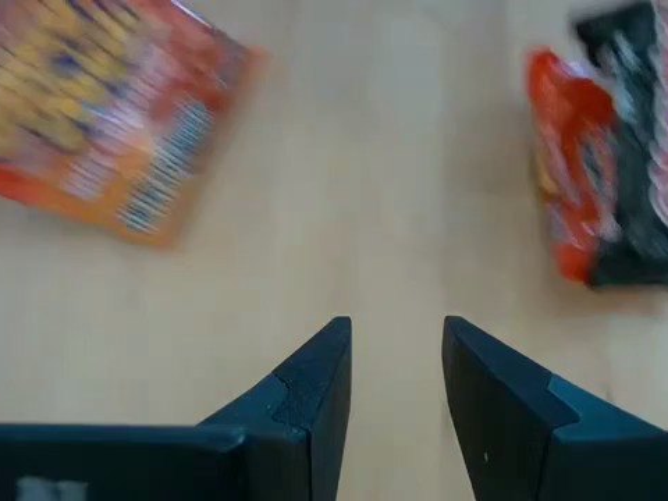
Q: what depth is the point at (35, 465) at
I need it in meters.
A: 0.037 meters
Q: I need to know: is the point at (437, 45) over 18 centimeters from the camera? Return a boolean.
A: true
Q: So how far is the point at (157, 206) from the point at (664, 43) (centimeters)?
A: 24.6 centimeters
